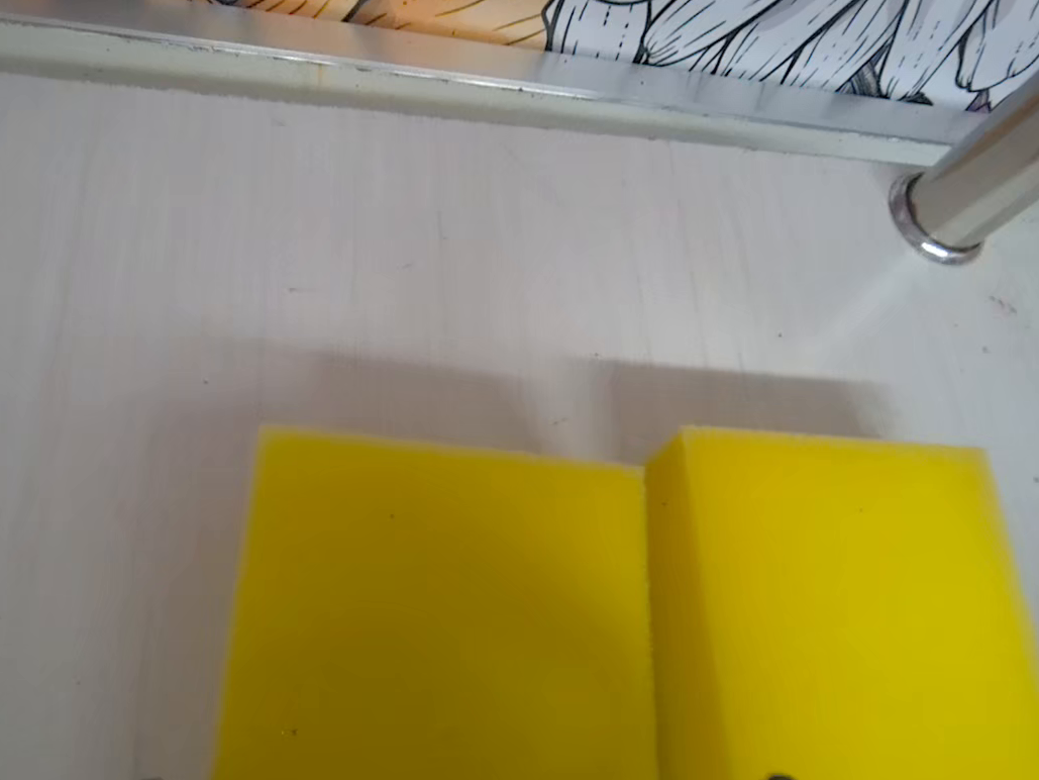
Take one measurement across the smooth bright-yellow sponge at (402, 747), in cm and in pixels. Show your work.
Actual span ≈ 6.8 cm
Opposite edges: (218, 747), (654, 747)
Span in the image = 654 - 218 = 436 px
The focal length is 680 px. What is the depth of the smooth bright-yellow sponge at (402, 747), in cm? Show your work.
Depth = focal length × actual span / span in the image = 680 × 6.8 / 436 = 10.6 cm
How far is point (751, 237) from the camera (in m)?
0.191
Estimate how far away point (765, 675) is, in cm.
12.3
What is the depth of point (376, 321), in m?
0.162
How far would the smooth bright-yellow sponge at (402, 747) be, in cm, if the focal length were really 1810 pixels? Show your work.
Depth = focal length × actual span / span in the image = 1810 × 6.8 / 436 = 28.2 cm
